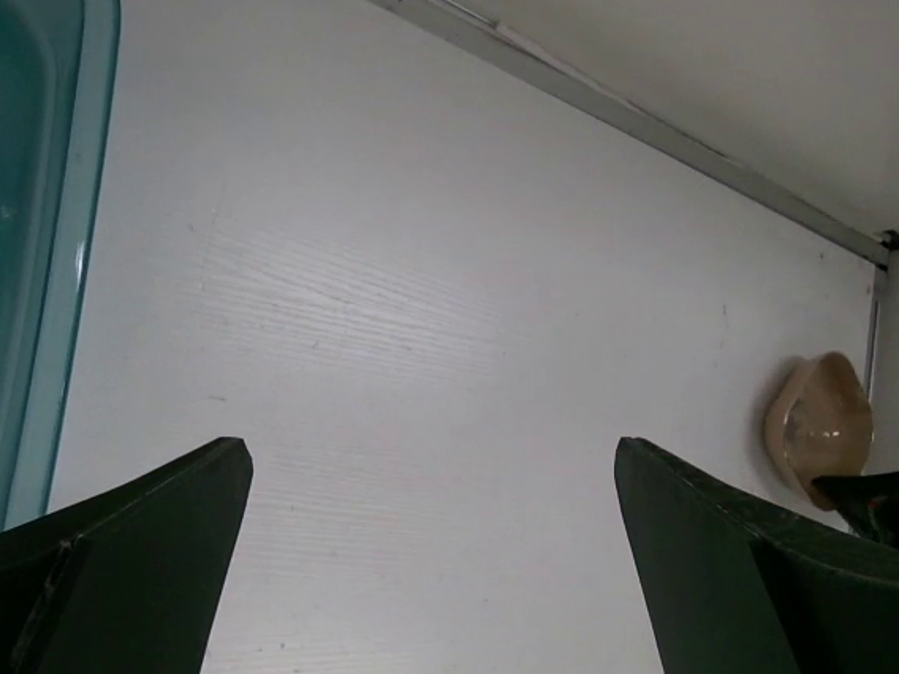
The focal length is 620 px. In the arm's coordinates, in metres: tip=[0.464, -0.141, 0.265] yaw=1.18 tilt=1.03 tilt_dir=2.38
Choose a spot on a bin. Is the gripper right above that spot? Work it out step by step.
Bin: pixel (15, 277)
Going straight down, the gripper lands at: (231, 424)
Offset right in the image ≈ -0.106 m
Offset up in the image ≈ 0.077 m
Image right, in the arm's axes = (cos(yaw), sin(yaw)) = (cos(1.18), sin(1.18)) = (0.381, 0.925)
Image up, in the arm's axes = (-sin(yaw), cos(yaw)) = (-0.925, 0.381)
Move = offset right × image right + offset up × image up = -0.106 × (0.381, 0.925) + 0.077 × (-0.925, 0.381) = (-0.112, -0.069) m
Target = tip + move = (0.464, -0.141) + (-0.112, -0.069) = (0.352, -0.210) m
Distance to move = √((-0.112)² + (-0.069)²) = 0.132 m
Lined up (within 0.02 m)? 0.132 ≥ 0.02, so no
